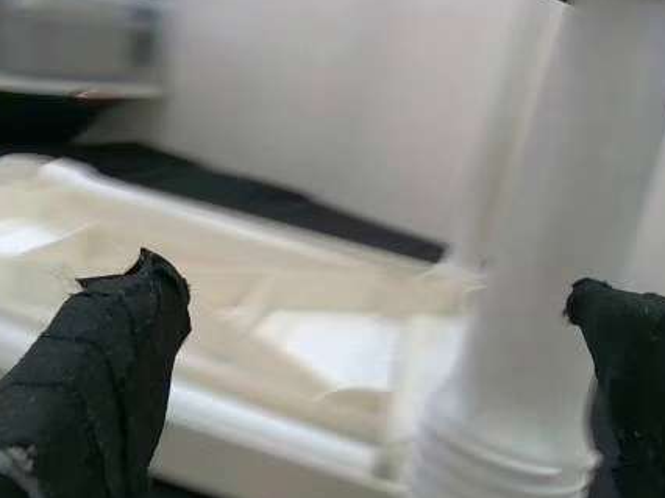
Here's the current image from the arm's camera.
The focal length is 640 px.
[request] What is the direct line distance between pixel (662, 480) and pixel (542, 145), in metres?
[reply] 0.148 metres
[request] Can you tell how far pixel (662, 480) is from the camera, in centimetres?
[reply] 8.0 centimetres
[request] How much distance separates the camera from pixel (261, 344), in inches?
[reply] 16.1 inches
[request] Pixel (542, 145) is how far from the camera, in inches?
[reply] 8.3 inches
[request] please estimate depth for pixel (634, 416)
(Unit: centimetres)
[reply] 8.7 centimetres
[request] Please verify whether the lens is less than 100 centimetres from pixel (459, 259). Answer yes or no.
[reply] yes
